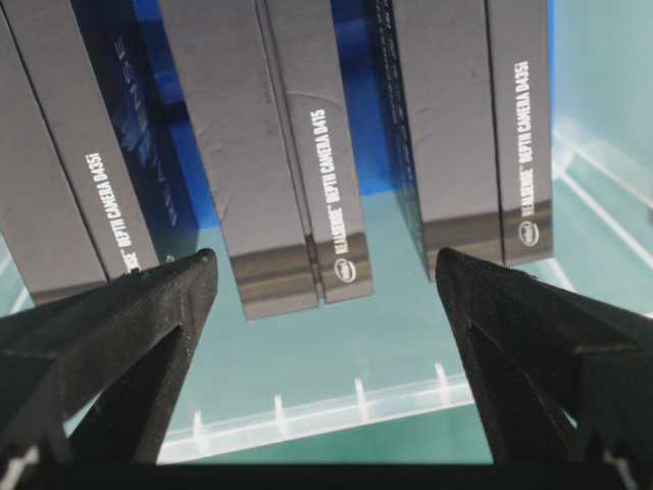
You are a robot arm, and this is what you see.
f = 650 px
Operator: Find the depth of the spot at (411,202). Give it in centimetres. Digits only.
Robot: 27.3
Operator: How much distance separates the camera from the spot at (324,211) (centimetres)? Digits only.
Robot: 25.1
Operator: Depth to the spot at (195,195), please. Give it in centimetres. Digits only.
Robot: 33.9
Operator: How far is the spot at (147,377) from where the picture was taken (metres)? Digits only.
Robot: 0.137
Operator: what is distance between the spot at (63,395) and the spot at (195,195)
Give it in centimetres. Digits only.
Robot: 25.0
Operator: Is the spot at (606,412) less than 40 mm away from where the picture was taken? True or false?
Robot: false
